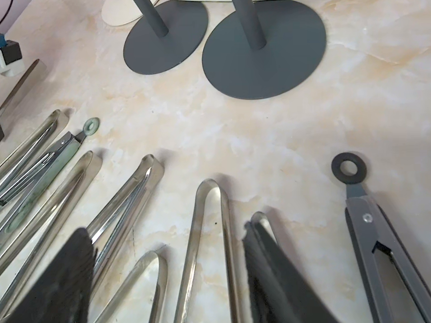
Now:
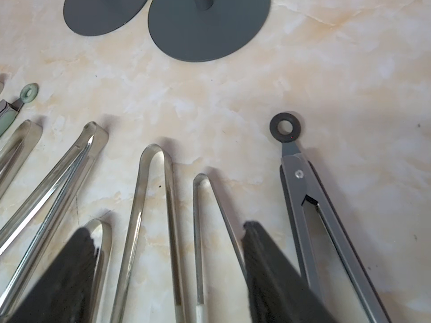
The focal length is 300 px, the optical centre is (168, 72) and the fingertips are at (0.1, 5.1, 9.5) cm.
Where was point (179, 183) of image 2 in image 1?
[236, 221]
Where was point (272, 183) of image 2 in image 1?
[337, 227]
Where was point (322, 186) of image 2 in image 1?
[395, 234]
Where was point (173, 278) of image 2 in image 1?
[232, 322]
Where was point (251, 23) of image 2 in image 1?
[307, 61]
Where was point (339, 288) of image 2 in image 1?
out of view
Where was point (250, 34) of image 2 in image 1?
[305, 73]
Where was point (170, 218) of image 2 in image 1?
[227, 257]
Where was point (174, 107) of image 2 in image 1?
[229, 143]
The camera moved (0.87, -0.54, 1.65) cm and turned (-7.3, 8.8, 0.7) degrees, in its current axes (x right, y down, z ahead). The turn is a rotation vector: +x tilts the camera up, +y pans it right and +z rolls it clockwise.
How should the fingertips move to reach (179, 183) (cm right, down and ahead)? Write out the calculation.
Same point in image 1: (236, 221)
Lens distortion: small, but non-square pixels can throw off triangulation
Estimated depth: about 25.7 cm
Right of the camera: about 1.0 cm
Down from the camera: about 8.9 cm
Offset = (right, down, depth) - fingertips = (1.0, 8.9, 25.7) - (0.1, 5.1, 9.5) = (0.9, 3.8, 16.2) cm
Between the fingers? no
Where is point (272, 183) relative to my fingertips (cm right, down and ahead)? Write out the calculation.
Same point in image 1: (337, 227)
Lens distortion: small, but non-square pixels can throw off triangulation
Estimated depth: about 23.2 cm
Right of the camera: about 8.1 cm
Down from the camera: about 8.1 cm
Offset = (right, down, depth) - fingertips = (8.1, 8.1, 23.2) - (0.1, 5.1, 9.5) = (8.0, 3.0, 13.7) cm
Between the fingers? no
